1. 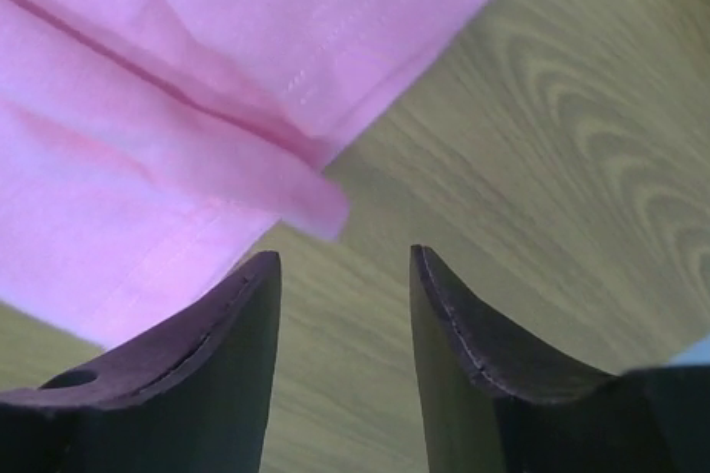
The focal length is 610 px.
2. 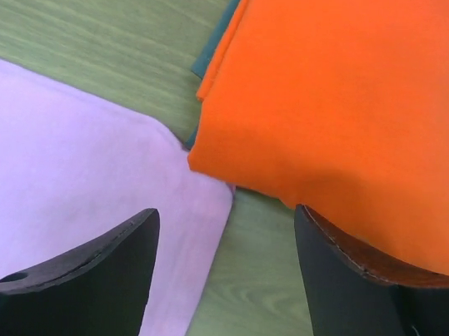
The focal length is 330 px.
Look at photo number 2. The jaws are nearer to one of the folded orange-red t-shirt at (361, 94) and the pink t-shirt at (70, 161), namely the folded orange-red t-shirt.
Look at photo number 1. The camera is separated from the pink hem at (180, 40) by 165 mm.
